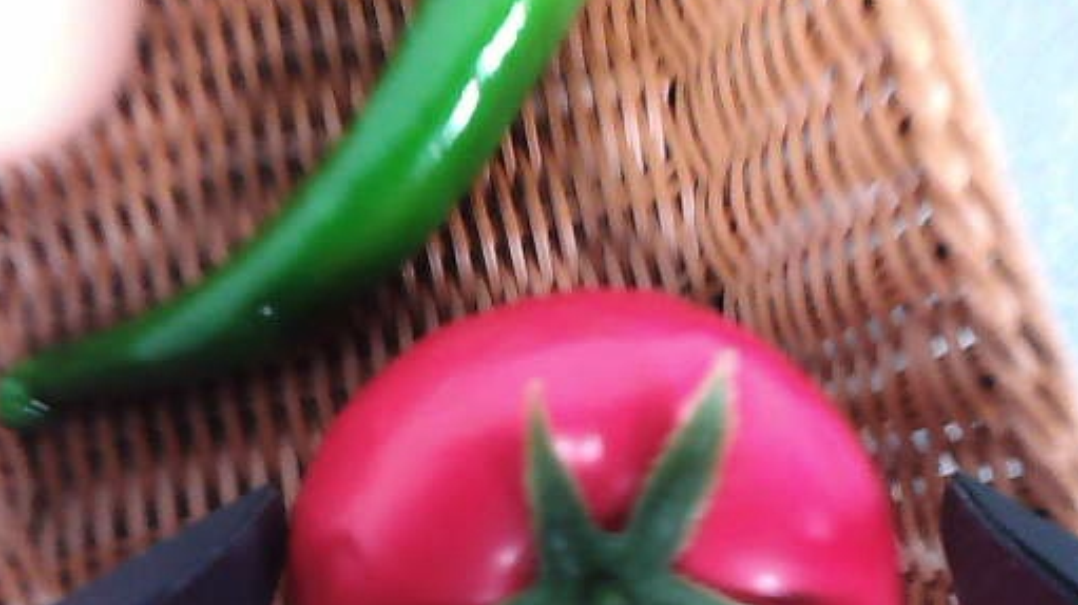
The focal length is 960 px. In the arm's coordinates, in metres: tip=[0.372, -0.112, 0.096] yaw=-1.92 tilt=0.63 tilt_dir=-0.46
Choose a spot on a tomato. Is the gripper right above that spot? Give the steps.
Tomato: pixel (602, 532)
Going straight down, the gripper lands at: (624, 507)
Error right in the image: about -0.004 m
Error up in the image: about -0.003 m
Image right, in the arm's axes = (cos(yaw), sin(yaw)) = (cos(-1.92), sin(-1.92)) = (-0.342, -0.940)
Image up, in the arm's axes = (-sin(yaw), cos(yaw)) = (0.940, -0.342)
Move = error right * image right + error up * image up = -0.004 * (-0.342, -0.940) + (-0.003) * (0.940, -0.342) = (-0.001, 0.005) m
Goal = tip + move = (0.372, -0.112) + (-0.001, 0.005) = (0.371, -0.107) m
Length of the move = sqrt((-0.001)^2 + 0.005^2) = 0.005 m
Lined up (within 0.02 m)? 0.005 < 0.02, so yes
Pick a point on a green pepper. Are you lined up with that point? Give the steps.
Green pepper: pixel (433, 89)
Going straight down, the gripper lands at: (624, 507)
Error right in the image: about -0.030 m
Error up in the image: about 0.072 m
Image right, in the arm's axes = (cos(yaw), sin(yaw)) = (cos(-1.92), sin(-1.92)) = (-0.342, -0.940)
Image up, in the arm's axes = (-sin(yaw), cos(yaw)) = (0.940, -0.342)
Move = error right * image right + error up * image up = -0.030 * (-0.342, -0.940) + 0.072 * (0.940, -0.342) = (0.078, 0.004) m
Goal = tip + move = (0.372, -0.112) + (0.078, 0.004) = (0.450, -0.108) m
Length of the move = sqrt(0.078^2 + 0.004^2) = 0.078 m
Lined up (within 0.02 m)? 0.078 >= 0.02, so no
